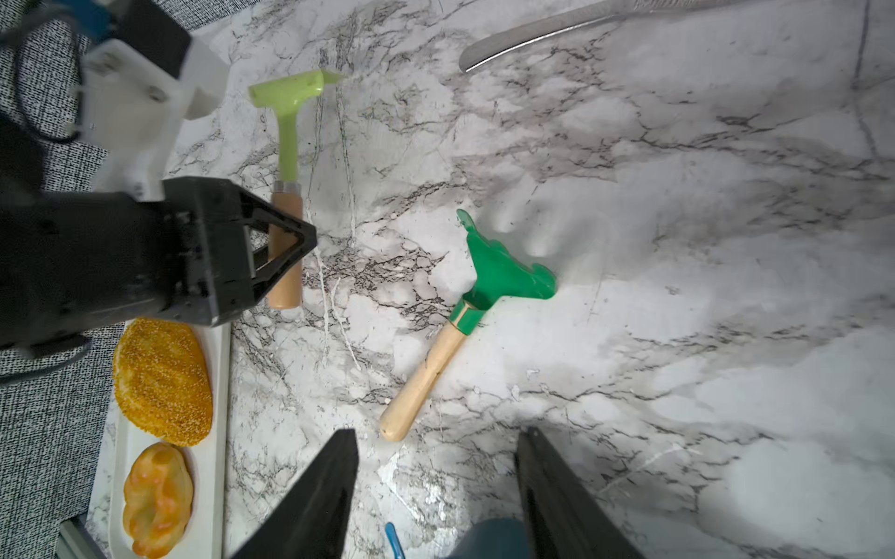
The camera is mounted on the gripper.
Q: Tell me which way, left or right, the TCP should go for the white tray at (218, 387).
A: left
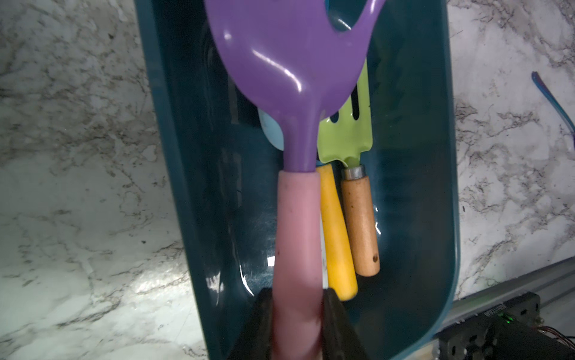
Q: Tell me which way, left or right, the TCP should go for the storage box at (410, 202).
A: right
